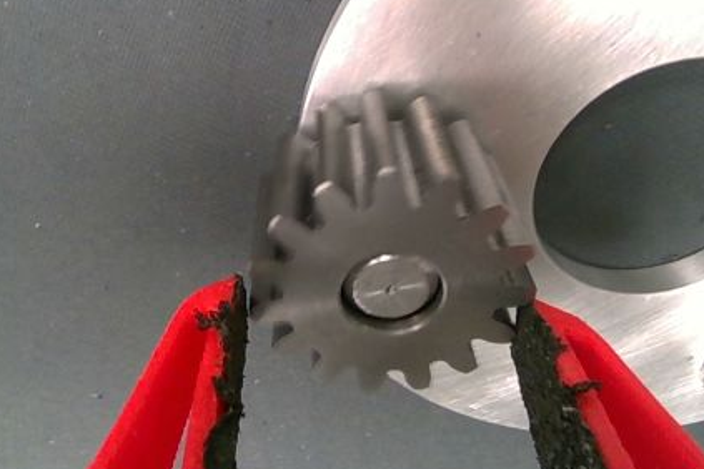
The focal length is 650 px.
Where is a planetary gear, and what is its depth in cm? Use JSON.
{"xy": [393, 248], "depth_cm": 8.8}
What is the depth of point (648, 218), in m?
0.127
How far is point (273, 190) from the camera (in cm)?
9.6
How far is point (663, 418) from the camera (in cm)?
6.9
